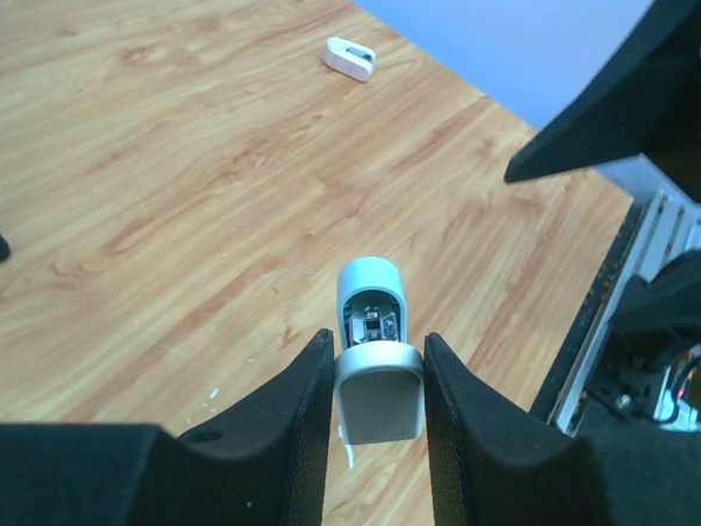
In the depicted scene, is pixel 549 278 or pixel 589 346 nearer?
pixel 589 346

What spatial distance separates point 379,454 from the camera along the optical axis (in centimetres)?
38.6

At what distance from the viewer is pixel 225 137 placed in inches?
21.37

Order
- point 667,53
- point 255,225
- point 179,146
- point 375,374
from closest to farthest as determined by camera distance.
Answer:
point 375,374 < point 667,53 < point 255,225 < point 179,146

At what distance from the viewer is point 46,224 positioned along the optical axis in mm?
428

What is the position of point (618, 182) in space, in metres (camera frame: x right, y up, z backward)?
(0.403, 0.120, -0.741)

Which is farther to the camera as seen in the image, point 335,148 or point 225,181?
point 335,148

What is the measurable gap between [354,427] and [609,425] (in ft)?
1.335

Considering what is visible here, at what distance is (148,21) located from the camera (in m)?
0.621

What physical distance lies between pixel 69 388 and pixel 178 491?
1.208ft

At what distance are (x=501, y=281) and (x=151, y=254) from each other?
0.341m

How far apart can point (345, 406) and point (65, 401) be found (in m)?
0.286

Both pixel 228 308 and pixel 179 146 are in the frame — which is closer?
pixel 228 308

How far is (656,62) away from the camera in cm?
18.9

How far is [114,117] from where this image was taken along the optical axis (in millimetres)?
517

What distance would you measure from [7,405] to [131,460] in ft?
1.246

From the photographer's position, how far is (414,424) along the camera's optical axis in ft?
0.506

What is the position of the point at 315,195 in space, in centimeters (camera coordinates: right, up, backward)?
(-3.5, 6.9, -53.0)

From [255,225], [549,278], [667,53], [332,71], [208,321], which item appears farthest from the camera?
[332,71]

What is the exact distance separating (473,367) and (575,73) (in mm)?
479

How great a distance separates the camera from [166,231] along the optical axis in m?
0.455

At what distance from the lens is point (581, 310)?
1.769ft

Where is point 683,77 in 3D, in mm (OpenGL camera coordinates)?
(137, 76, -200)
